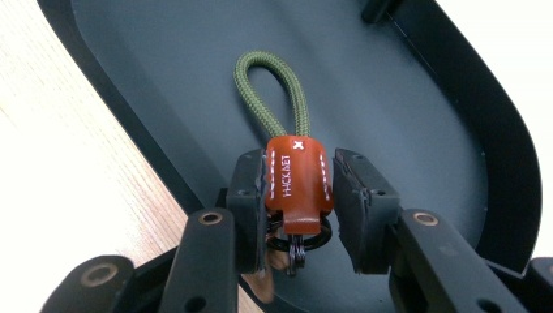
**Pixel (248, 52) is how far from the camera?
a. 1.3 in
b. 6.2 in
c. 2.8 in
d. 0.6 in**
b

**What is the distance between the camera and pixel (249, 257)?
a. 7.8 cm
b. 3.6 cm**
a

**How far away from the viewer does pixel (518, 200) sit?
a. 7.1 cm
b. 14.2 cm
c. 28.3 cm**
b

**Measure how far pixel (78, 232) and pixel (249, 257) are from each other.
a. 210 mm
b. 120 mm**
b

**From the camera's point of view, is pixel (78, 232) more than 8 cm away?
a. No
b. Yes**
b

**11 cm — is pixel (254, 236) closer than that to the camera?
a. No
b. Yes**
b

